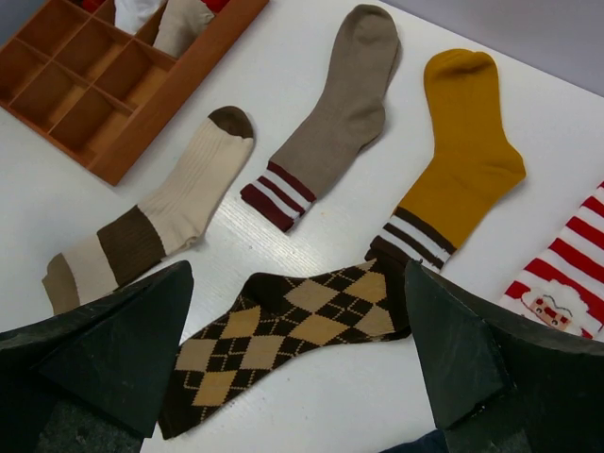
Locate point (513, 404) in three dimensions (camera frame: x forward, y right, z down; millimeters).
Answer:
(69, 38, 34)

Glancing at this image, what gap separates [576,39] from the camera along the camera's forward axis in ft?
1.267

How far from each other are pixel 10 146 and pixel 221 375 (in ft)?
1.465

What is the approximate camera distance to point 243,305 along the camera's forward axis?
401 millimetres

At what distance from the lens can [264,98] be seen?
0.484m

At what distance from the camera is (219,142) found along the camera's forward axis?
46.5 cm

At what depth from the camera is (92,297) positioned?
430 mm

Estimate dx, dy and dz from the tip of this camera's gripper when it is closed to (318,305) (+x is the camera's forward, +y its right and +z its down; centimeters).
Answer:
(23.8, 1.4, 6.5)

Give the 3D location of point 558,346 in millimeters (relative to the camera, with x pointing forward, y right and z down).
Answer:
(65, 44, 22)

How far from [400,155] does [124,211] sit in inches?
13.63

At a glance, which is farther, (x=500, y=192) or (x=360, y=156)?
(x=360, y=156)

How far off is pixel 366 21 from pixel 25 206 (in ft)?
1.658

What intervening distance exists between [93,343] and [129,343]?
1.7cm

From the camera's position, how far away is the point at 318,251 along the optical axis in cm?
41.3

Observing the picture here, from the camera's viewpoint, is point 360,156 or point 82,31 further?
point 82,31

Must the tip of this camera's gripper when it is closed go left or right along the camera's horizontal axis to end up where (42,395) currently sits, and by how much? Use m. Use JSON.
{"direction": "left", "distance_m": 0.044}

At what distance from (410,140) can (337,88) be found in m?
0.112

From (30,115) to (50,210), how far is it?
142 millimetres

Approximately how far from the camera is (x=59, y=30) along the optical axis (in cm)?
55.5

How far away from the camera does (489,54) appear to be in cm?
45.9

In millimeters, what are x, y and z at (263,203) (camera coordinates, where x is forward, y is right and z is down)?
(426, -53, -25)

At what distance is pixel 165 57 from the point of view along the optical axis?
1.540 ft

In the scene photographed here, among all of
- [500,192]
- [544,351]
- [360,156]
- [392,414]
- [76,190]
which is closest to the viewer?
[544,351]

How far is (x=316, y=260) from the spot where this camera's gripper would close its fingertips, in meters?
0.262

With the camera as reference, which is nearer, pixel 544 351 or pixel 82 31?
pixel 544 351

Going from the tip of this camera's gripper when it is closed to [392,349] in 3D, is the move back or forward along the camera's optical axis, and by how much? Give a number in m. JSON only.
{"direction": "forward", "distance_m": 0.222}

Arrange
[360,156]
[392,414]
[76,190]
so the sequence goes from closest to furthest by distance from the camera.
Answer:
[392,414] → [360,156] → [76,190]
